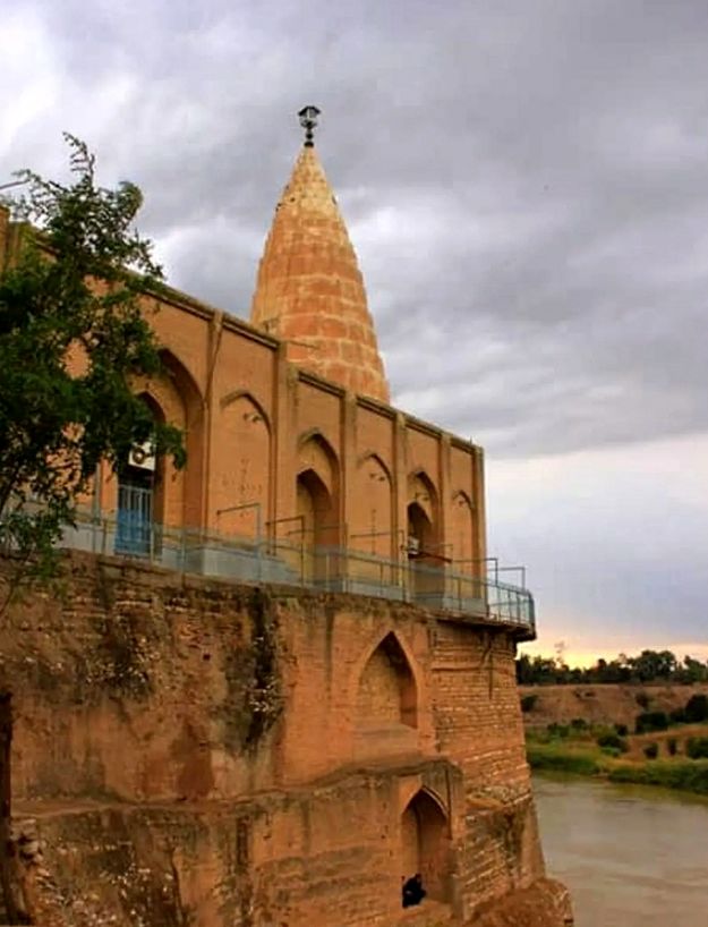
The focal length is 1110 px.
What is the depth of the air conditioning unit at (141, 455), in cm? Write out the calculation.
Edge pixels: (150, 441), (150, 472)
Actual size ≈ 28.1 cm
Apparent size = 472 − 441 = 31 px
Distance from the camera = focal length × actual size ÷ apparent size = 1110 × 28.1 ÷ 31 = 1006.2 cm
